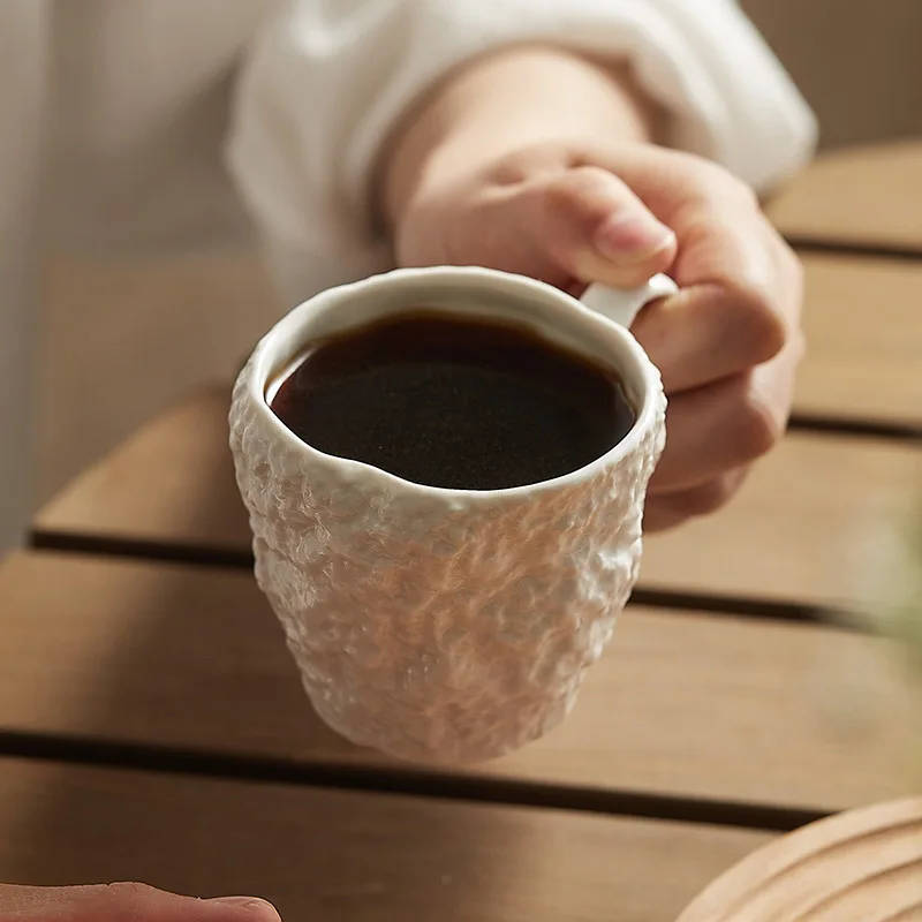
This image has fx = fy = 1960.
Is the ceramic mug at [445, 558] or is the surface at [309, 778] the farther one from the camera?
The surface at [309, 778], it's more distant.
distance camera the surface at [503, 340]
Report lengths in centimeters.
The surface at [503, 340] sits about 41.1 centimeters away.
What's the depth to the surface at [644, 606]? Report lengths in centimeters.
51.4 centimeters, roughly.
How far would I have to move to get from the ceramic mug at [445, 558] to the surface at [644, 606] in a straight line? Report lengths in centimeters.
Around 15.9 centimeters.
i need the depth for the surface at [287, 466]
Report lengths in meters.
It's about 0.367 meters away.
